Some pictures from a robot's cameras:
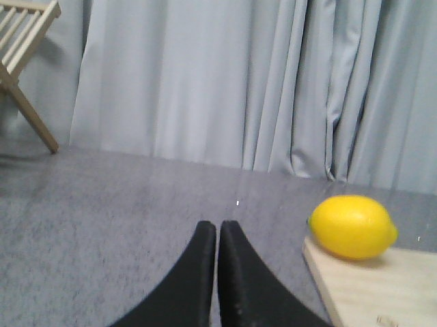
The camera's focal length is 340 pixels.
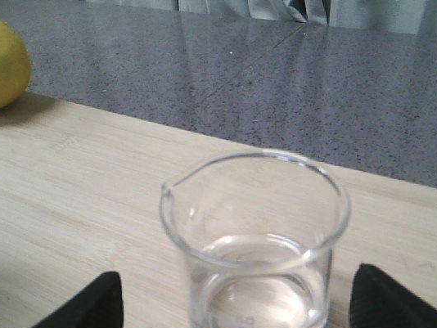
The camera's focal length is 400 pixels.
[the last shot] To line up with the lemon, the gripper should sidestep left.
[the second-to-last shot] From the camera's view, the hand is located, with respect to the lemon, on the left.
